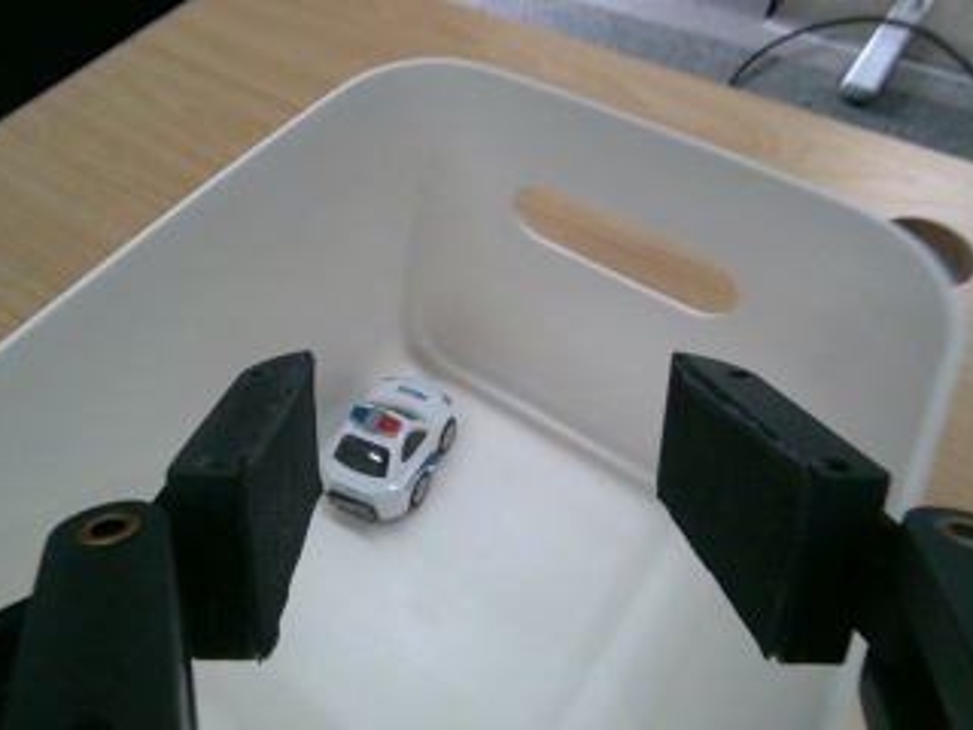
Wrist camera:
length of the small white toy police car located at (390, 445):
6.3 centimetres
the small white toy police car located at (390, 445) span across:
4.2 centimetres
